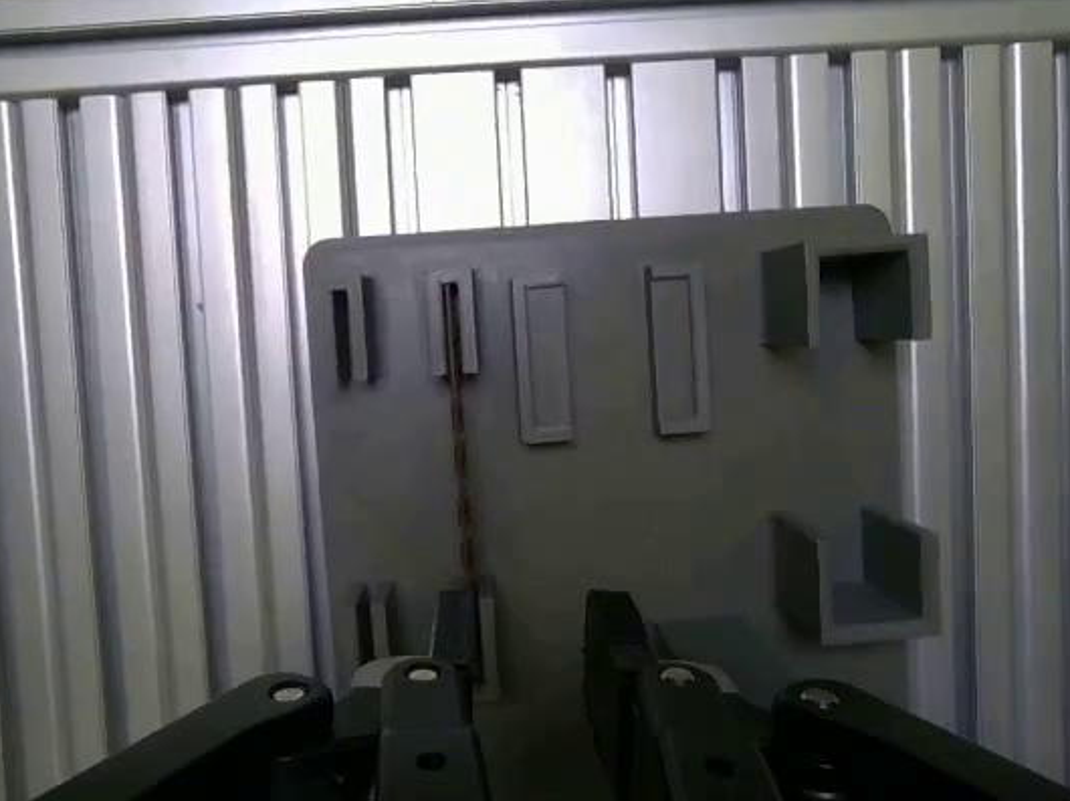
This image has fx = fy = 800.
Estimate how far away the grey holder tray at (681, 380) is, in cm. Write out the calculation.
Actual size ≈ 20.5 cm
Edge pixels: (324, 537), (898, 497)
Apparent size = sqrt((898 - 324)^2 + (537 - 497)^2) = 575 px
Distance from the camera = focal length * actual size / apparent size = 800 * 20.5 / 575 = 28.5 cm
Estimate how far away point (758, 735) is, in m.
0.11
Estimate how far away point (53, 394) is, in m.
0.29
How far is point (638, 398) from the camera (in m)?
0.28
